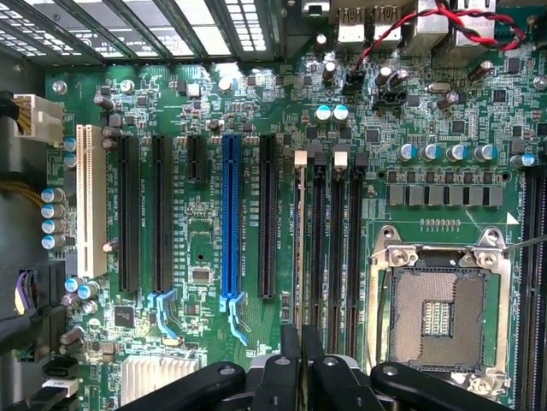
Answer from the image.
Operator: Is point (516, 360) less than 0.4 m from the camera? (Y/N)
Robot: Y
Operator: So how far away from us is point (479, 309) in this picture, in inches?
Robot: About 7.3 in.
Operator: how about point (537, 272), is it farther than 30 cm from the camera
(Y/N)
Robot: N
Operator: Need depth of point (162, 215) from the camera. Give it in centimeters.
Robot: Looks like 19.1 cm.
